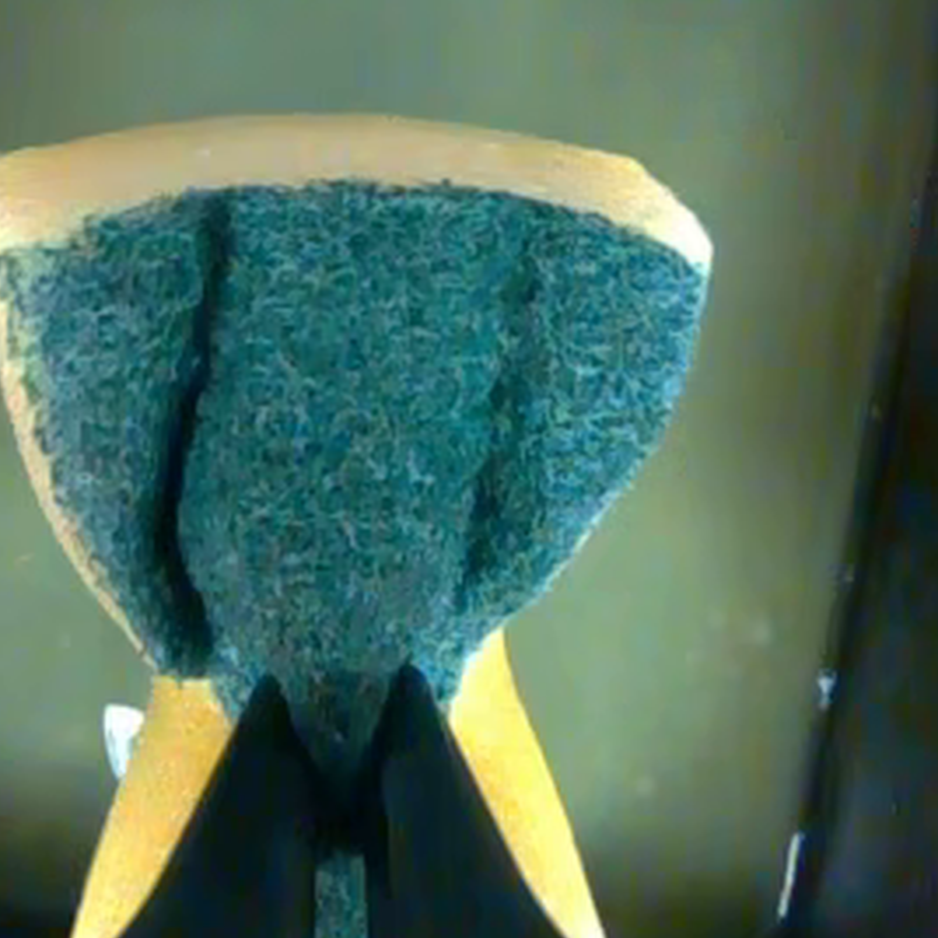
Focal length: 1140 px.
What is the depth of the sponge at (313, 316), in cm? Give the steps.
Physical size ≈ 4.5 cm
Edge pixels: (89, 578), (472, 132)
Size in pixels = √((472 − 89)² + (578 − 132)²) = 588 px
Depth = focal length × physical size ÷ size in pixels = 1140 × 4.5 ÷ 588 = 8.7 cm
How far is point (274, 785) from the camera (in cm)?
7.1
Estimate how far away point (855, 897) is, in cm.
17.4
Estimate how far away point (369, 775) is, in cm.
7.4
